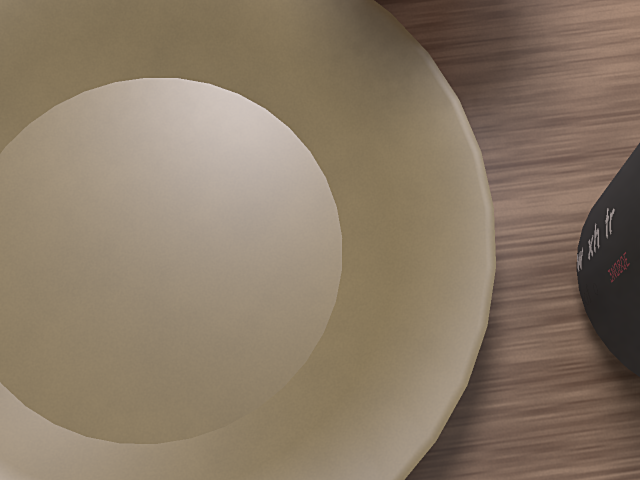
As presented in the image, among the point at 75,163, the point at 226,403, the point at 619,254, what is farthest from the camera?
the point at 75,163

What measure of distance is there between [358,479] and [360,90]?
0.407 feet

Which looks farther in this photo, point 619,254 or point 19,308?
point 19,308

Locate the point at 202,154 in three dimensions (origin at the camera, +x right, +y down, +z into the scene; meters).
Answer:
(-0.038, -0.028, 0.350)

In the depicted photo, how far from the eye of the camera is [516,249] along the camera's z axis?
34.4 centimetres

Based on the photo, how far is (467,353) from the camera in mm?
310

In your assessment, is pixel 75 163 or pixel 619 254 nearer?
pixel 619 254

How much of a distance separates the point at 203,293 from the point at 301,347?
35 millimetres

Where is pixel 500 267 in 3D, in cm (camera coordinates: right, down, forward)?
(5.8, 0.9, 34.3)

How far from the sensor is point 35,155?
0.349 m

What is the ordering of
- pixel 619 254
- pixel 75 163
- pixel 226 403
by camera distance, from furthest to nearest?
pixel 75 163
pixel 226 403
pixel 619 254

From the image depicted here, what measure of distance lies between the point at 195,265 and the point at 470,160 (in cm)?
9.2

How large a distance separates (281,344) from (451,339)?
53 millimetres

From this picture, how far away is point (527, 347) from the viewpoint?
0.335 metres

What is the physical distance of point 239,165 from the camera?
0.349 metres

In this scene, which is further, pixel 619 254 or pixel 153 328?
pixel 153 328

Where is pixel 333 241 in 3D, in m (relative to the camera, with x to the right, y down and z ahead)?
(0.004, 0.000, 0.341)

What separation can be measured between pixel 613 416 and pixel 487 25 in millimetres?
138

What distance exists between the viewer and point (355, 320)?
12.98 inches

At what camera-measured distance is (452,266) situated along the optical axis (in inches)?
12.72

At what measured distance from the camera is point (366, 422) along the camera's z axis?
31.2 cm

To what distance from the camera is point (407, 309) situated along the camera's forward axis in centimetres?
32.5

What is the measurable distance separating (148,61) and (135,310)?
3.35 inches
